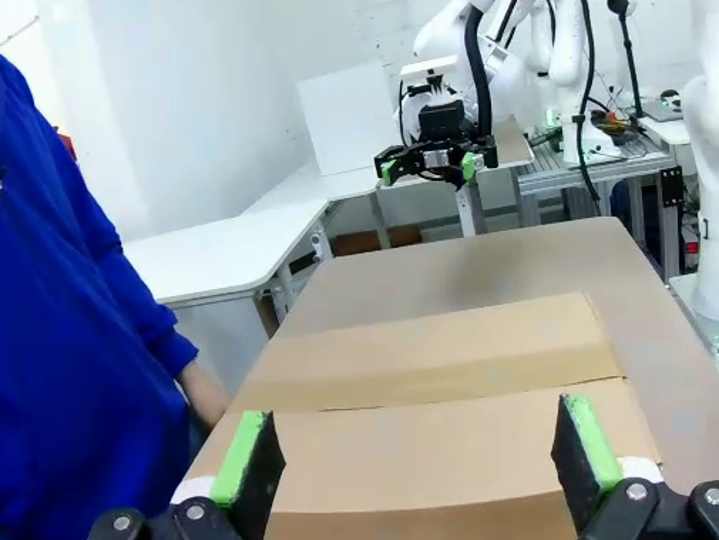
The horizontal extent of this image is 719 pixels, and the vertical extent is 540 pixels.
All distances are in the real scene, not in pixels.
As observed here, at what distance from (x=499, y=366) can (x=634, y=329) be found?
0.261 m

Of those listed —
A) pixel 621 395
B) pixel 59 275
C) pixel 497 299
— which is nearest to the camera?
pixel 621 395

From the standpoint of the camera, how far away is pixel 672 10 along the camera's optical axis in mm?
2552

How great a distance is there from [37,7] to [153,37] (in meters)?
0.534

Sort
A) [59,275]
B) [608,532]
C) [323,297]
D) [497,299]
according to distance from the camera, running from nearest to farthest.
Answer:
[608,532] → [59,275] → [497,299] → [323,297]

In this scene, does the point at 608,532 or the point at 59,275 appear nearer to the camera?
the point at 608,532

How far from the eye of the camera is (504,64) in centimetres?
67.9

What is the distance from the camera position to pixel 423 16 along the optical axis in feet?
9.465

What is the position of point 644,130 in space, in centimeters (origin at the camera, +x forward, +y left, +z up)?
(189.2, -119.5, 58.4)

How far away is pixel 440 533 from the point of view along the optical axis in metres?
0.318

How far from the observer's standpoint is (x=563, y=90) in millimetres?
1725

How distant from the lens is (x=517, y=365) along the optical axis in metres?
0.414

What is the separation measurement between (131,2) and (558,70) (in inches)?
66.49

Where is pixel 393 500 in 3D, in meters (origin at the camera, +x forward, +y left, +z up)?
(0.319, -0.022, -0.153)

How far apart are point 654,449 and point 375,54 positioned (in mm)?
3121

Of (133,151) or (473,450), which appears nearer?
(473,450)

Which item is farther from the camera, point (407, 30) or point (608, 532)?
point (407, 30)

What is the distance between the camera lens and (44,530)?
0.380m

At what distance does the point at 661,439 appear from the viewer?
40.6 cm

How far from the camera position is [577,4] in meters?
1.524

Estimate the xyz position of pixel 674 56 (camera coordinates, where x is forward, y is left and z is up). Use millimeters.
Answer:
(2679, -2006, 1362)

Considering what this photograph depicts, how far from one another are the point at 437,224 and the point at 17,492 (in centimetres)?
316.5

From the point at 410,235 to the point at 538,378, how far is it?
295.6 cm
